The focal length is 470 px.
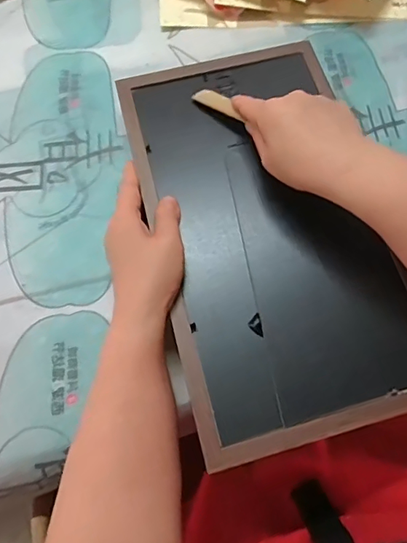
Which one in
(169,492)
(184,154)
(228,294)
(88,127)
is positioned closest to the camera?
(169,492)

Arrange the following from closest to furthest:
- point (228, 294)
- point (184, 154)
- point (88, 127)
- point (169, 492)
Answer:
1. point (169, 492)
2. point (228, 294)
3. point (184, 154)
4. point (88, 127)

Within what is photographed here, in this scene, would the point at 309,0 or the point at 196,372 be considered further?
the point at 309,0

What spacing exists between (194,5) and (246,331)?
38.6 cm

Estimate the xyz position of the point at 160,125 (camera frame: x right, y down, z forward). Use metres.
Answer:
(-0.040, -0.135, 0.428)

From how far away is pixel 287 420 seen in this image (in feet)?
1.144

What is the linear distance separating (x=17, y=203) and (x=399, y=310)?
1.169 ft

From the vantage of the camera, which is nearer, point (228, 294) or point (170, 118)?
point (228, 294)

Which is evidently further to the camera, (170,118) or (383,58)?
(383,58)

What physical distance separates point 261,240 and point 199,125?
0.127 metres

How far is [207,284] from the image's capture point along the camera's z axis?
15.16 inches

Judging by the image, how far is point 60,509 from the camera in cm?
32.8

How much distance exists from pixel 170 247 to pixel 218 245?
0.047 m

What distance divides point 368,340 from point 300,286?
6.5cm

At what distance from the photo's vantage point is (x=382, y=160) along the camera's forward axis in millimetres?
319

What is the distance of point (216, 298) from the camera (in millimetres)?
380

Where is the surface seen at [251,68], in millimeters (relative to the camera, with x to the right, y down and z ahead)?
(47, -200, 447)

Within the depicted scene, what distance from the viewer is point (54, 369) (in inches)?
16.04

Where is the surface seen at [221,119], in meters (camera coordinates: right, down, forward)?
(0.017, -0.142, 0.427)

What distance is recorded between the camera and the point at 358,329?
1.217ft

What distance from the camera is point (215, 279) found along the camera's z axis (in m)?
0.386

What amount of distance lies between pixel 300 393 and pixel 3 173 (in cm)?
34.5

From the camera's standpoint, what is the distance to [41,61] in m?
0.511
